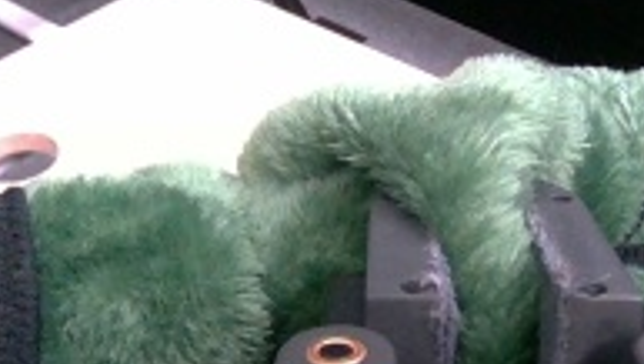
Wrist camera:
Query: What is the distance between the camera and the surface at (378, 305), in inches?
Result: 3.1 in or so.
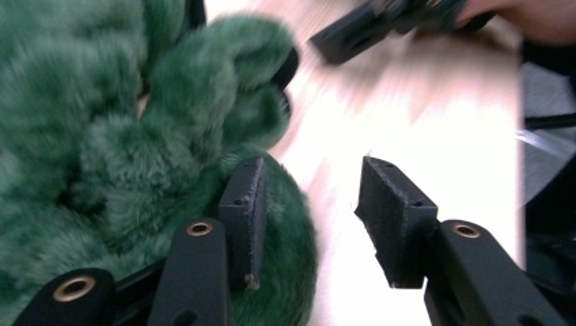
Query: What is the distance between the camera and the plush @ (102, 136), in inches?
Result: 3.8 in or so.
